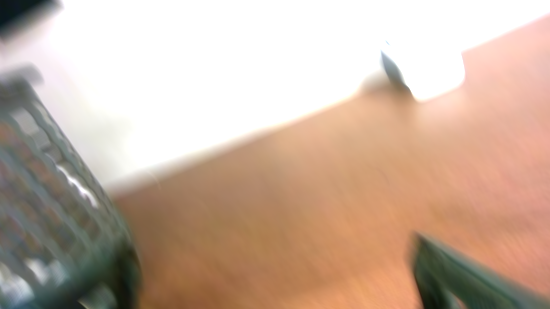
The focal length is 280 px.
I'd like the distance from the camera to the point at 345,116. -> roughly 0.522 m
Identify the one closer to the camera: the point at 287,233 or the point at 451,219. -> the point at 451,219
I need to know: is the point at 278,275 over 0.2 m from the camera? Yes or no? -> yes
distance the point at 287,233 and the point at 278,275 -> roughly 0.057 m
